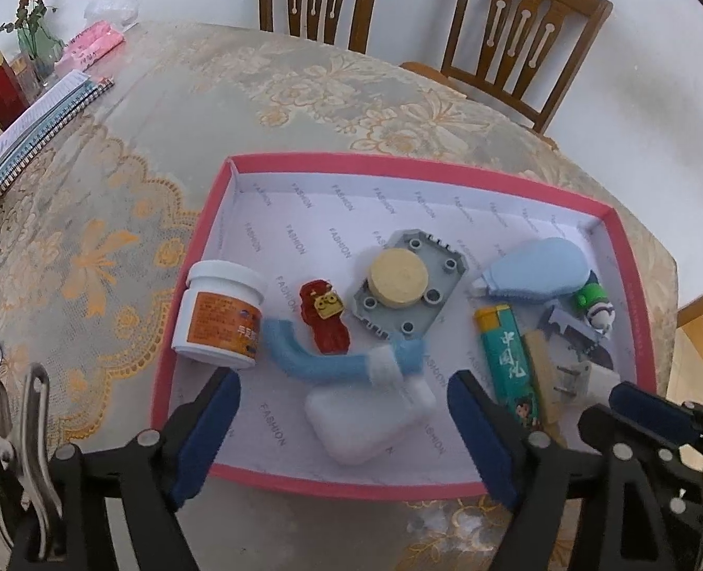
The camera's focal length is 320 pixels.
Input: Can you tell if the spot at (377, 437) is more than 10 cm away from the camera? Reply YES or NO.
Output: YES
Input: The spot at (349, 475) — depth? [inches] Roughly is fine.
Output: about 5 in
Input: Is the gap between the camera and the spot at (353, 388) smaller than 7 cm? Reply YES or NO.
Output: NO
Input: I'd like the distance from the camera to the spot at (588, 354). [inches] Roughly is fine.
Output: about 6 in
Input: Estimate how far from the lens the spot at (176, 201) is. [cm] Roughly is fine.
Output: about 20 cm
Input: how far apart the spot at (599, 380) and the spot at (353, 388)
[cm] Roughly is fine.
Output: about 14 cm
